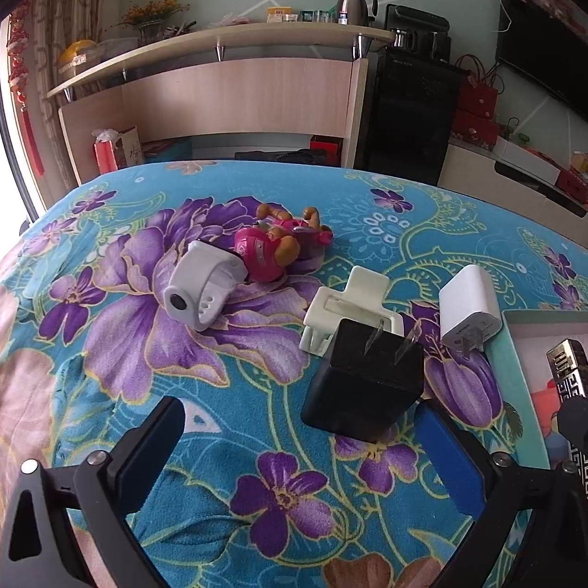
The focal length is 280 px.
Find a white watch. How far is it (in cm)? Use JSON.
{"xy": [201, 288], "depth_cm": 12.7}
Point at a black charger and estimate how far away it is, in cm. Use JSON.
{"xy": [365, 388], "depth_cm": 9.9}
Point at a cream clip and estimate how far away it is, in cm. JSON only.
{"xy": [352, 311], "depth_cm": 14.8}
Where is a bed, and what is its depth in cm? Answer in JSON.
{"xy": [119, 383], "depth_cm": 13.5}
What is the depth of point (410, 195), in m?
0.28
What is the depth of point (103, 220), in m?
0.24
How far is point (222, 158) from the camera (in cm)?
142.8
